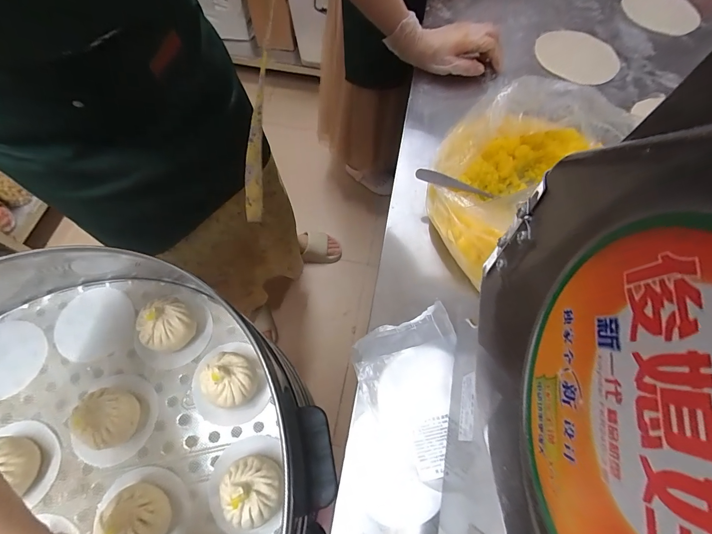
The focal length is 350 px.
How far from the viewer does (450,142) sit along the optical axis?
0.42 metres

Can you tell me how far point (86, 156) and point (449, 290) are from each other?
1.599 ft

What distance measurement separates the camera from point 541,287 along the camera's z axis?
14.0 centimetres

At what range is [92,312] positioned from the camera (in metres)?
0.45

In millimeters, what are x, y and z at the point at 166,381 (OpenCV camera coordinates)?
(-234, 141, 427)

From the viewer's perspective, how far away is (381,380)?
13.32 inches

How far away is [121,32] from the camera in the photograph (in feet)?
1.25

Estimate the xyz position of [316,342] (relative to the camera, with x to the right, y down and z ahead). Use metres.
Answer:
(-0.130, 0.251, 1.147)

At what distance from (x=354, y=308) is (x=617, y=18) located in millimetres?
949

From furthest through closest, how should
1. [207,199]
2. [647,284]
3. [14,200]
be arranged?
[14,200]
[207,199]
[647,284]

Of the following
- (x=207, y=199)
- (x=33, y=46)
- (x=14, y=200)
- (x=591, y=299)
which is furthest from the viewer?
(x=14, y=200)

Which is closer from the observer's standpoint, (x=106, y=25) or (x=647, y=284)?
(x=647, y=284)

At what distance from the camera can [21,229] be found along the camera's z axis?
44.20 inches

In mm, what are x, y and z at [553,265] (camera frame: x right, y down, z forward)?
(76, 0, 134)

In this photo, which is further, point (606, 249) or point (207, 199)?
point (207, 199)

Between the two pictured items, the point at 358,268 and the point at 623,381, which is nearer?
the point at 623,381

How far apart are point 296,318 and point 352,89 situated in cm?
74.2

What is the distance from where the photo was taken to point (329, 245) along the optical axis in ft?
4.07

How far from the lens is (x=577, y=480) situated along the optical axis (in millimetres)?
98

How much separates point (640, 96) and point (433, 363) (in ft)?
1.82

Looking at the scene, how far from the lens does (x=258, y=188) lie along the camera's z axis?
0.43 metres

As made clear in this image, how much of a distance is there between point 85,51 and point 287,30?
1358 millimetres

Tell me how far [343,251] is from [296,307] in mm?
279
